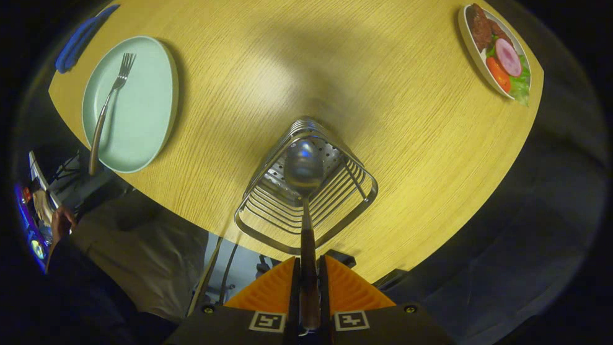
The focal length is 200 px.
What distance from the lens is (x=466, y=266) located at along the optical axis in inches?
15.85

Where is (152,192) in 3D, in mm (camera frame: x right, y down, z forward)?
(-238, 31, 247)

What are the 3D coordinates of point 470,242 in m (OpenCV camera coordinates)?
(0.420, 0.201, 0.366)

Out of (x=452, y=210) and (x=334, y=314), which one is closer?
(x=334, y=314)

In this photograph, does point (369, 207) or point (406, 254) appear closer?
point (369, 207)

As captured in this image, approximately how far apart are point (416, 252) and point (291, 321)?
36.4cm

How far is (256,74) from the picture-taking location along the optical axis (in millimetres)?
192

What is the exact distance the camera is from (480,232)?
35.5 cm

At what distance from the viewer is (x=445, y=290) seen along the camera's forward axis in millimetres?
439

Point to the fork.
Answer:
(119, 81)

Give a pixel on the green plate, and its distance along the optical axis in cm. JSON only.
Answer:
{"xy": [150, 110], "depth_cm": 19.1}

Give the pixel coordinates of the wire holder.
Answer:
[341, 206]

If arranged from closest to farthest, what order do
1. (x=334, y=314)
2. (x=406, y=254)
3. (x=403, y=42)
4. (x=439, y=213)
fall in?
(x=334, y=314) → (x=403, y=42) → (x=439, y=213) → (x=406, y=254)

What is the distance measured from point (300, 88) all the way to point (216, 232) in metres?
0.258

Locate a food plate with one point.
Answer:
(497, 57)

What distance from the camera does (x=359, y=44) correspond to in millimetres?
177

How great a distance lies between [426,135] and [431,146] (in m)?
0.020

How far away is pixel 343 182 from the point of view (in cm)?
24.7

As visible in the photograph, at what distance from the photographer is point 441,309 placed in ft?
1.377

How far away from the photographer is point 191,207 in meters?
0.258

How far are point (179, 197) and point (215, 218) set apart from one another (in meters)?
0.065
